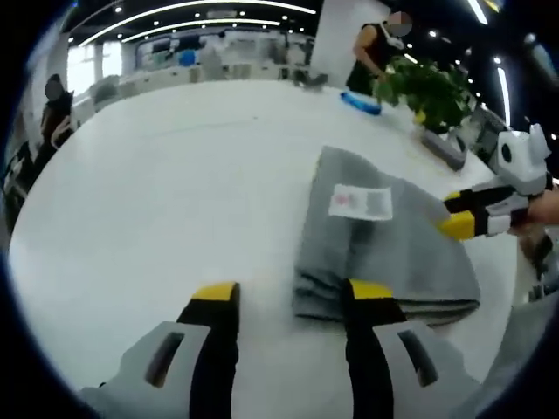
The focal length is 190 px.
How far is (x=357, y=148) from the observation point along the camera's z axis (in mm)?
320

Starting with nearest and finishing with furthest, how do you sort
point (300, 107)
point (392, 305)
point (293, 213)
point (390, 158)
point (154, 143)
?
point (392, 305) < point (293, 213) < point (154, 143) < point (390, 158) < point (300, 107)

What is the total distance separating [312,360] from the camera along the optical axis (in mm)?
91

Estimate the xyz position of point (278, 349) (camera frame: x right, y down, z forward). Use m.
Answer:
(-0.006, 0.096, 0.095)

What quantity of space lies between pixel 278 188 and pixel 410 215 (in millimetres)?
144

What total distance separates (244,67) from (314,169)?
2418mm

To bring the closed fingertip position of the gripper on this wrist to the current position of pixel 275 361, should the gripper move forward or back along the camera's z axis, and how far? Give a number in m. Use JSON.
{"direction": "back", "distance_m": 0.035}

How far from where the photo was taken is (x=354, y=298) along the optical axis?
84 mm

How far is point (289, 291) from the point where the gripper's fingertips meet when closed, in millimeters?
14

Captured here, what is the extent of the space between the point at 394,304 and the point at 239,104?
50.0 cm

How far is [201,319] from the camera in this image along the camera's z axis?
0.209 feet

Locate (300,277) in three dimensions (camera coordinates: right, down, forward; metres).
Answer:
(0.008, 0.045, 0.109)

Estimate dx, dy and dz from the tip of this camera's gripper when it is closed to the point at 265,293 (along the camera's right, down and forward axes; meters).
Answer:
(-0.014, 0.014, -0.001)

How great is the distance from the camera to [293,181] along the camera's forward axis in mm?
219

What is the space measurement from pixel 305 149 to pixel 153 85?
2403 millimetres

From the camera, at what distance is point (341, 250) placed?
0.118 metres

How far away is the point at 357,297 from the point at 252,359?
3.11 inches

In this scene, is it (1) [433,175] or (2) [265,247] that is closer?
(2) [265,247]

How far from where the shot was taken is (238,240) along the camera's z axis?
152 millimetres

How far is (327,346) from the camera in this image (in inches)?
3.89

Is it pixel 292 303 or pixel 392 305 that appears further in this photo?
pixel 292 303

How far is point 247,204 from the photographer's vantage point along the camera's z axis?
18.2cm

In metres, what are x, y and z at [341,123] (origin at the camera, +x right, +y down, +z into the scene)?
(0.135, -0.202, 0.417)

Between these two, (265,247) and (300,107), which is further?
(300,107)

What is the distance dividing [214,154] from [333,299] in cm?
22.7

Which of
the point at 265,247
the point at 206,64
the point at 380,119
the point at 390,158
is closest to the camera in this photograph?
the point at 265,247

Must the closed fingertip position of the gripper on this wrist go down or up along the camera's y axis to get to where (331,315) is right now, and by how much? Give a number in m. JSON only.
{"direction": "down", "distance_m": 0.022}
